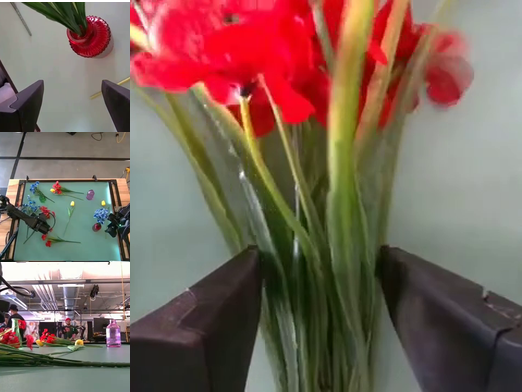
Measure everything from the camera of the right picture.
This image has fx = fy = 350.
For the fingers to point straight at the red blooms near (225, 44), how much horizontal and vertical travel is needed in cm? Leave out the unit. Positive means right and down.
-2.6, -6.1
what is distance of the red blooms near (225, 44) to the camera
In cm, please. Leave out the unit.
8.0
